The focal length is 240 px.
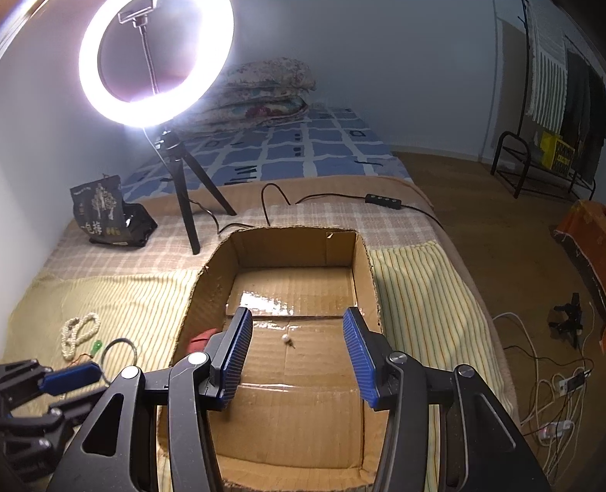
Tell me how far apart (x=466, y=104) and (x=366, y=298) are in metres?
1.859

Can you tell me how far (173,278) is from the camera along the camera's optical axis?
311 millimetres

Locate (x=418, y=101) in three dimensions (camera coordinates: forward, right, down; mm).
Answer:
(1268, 798, -995)

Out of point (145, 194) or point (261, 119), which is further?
point (261, 119)

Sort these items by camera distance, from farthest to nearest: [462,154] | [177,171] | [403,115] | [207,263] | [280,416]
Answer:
[462,154]
[403,115]
[177,171]
[207,263]
[280,416]

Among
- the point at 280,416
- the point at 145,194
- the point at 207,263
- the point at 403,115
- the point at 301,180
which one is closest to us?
the point at 280,416

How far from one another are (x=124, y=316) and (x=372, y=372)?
1.162ft

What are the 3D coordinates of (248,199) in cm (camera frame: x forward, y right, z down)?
(47.2, -11.1, -9.6)

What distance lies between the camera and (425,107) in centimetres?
129.0

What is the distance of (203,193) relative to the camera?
51.3 centimetres

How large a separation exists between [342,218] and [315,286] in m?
0.158

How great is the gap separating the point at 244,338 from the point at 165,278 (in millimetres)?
278

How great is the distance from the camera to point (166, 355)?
22.7 centimetres

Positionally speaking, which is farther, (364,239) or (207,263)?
(364,239)

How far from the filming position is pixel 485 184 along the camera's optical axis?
1.196 metres

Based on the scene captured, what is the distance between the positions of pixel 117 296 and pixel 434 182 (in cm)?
146.3

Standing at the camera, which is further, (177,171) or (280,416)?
(177,171)

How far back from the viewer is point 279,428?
0.552 ft

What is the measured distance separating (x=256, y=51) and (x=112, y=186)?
1.332 metres

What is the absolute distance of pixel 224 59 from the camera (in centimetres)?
22.1

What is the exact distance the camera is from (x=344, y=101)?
131.8 cm

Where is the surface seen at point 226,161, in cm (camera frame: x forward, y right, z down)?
(69.9, -24.3, -27.3)

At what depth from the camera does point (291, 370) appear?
0.705 ft
